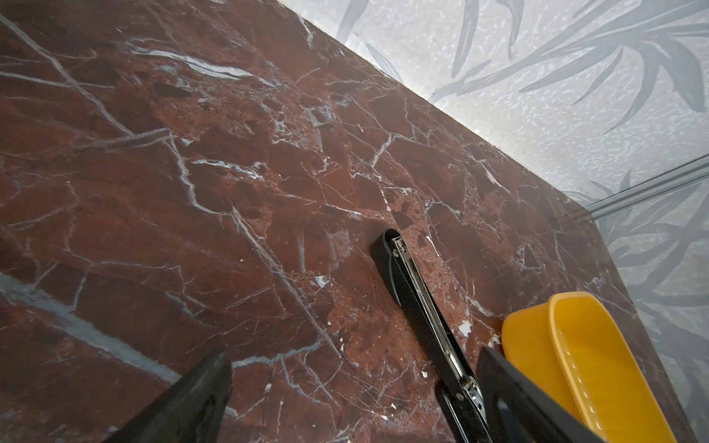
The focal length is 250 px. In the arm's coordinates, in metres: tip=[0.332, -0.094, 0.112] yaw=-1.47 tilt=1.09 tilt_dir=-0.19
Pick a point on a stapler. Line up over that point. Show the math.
Stapler: at (414, 283)
Spot straight below the gripper: (279, 374)
Gap right in the picture ≈ 0.105 m
Gap up in the picture ≈ 0.068 m
Picture right, in the arm's axes = (cos(yaw), sin(yaw)) = (cos(-1.47), sin(-1.47)) = (0.101, -0.995)
Picture up, in the arm's axes = (-sin(yaw), cos(yaw)) = (0.995, 0.101)
Move = gap right × picture right + gap up × picture up = 0.105 × (0.101, -0.995) + 0.068 × (0.995, 0.101) = (0.078, -0.098) m
Goal = tip + move = (0.332, -0.094) + (0.078, -0.098) = (0.410, -0.192) m
Length of the move = √(0.078² + (-0.098)²) = 0.125 m
Lined up already (within 0.02 m)? 0.125 ≥ 0.02, so no
